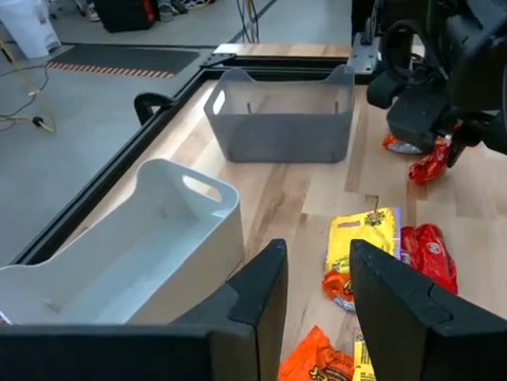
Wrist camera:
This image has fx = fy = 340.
left shift needed to align gripper with the white bin at (127, 254)?
Yes.

How far should I advance the hand so its fingertips are level with the white bin at (127, 254)? Answer in meters. A rough figure will do.
0.24 meters.

